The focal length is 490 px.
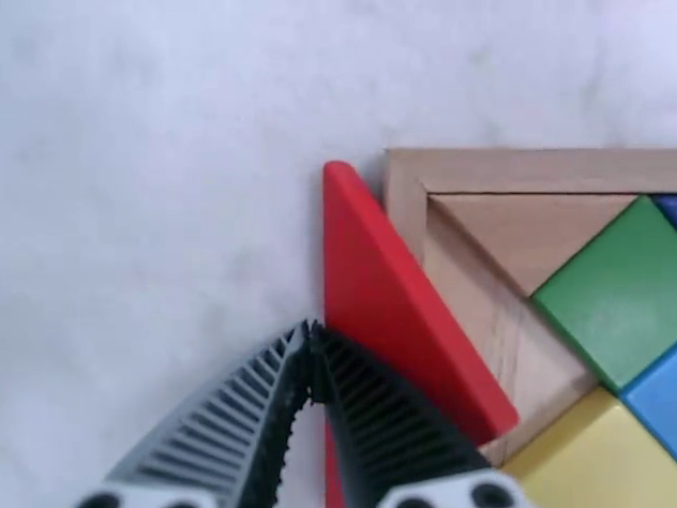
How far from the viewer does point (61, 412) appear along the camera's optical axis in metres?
0.116

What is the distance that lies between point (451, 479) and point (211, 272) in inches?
2.50

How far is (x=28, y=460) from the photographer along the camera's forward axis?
0.391 ft

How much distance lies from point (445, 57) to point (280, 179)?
42 millimetres

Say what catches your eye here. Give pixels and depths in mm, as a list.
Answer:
- white table (155, 155): 101 mm
- square wooden tray (508, 167): 98 mm
- red triangle (391, 307): 89 mm

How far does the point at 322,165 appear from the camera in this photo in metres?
0.103

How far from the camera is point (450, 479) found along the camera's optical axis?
7.7 cm

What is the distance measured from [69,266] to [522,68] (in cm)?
10.6

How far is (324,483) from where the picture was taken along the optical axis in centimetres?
12.5

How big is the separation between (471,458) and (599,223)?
0.056m

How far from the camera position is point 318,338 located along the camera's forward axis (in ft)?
0.363

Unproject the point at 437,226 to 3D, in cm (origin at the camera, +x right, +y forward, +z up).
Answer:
(2.1, 10.6, 0.6)

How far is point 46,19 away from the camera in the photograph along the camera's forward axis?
3.68 inches

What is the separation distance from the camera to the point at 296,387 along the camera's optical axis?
0.108 metres

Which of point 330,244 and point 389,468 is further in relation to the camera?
point 330,244

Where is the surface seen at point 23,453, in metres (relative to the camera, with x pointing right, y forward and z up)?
(-0.078, 0.118, -0.049)

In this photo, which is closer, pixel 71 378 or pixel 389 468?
pixel 389 468
